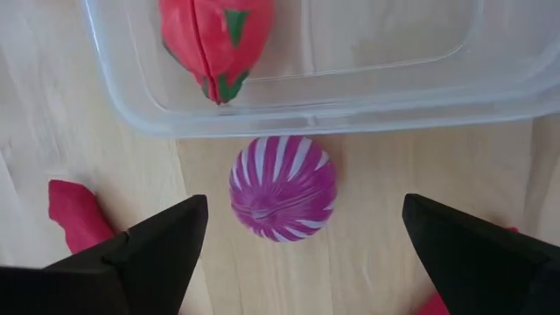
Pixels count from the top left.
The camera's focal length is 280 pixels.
Could you tell me how far to the left or right the purple-and-white striped ball located at <283, 176> is from the fingers (centimetres)? Just the number. Positive means right.
Answer:
-1
What's the spacing between the jaw tips and the red cloth located at <74, 211> (centimetres)? Just the number.
Answer:
20
Range to the purple-and-white striped ball located at <283, 176> (centimetres)? Just the number.
Answer:
12
